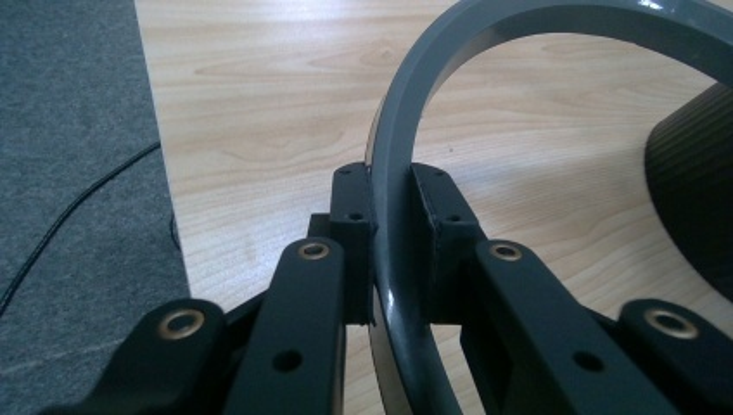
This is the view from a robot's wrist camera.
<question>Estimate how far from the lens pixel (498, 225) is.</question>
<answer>approx. 25.1 cm</answer>
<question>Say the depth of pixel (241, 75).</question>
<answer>approx. 24.9 cm</answer>
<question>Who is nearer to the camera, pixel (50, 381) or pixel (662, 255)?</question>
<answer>pixel (662, 255)</answer>
